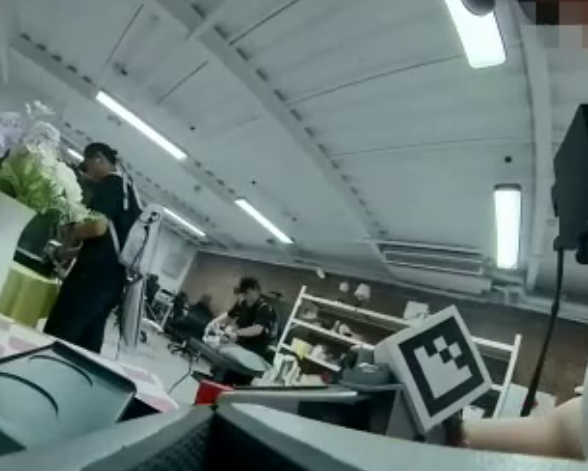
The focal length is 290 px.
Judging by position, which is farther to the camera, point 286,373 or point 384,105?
point 286,373

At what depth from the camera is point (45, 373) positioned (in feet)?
0.715

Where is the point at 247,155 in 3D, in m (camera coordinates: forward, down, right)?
(3.599, -1.012, -0.549)

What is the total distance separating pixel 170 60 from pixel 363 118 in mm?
1798

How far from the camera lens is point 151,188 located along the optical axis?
181.41 inches

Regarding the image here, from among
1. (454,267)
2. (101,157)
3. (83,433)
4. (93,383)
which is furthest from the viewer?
(454,267)

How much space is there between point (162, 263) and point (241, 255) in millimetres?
1373

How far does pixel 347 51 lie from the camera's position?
197.2 cm

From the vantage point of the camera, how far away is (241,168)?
3938 mm

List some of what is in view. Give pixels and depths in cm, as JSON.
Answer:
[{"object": "box", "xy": [12, 398], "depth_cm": 14.5}]

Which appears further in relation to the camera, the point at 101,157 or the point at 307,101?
the point at 307,101

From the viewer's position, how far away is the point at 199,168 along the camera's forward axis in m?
4.203

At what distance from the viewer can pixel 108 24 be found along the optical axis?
2.083 metres

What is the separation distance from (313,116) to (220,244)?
2913mm

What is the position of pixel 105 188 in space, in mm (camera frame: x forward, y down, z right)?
(1370, -286, -1018)

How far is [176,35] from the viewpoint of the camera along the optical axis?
2154 millimetres

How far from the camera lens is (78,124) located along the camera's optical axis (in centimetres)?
379.6

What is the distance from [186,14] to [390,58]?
1490mm
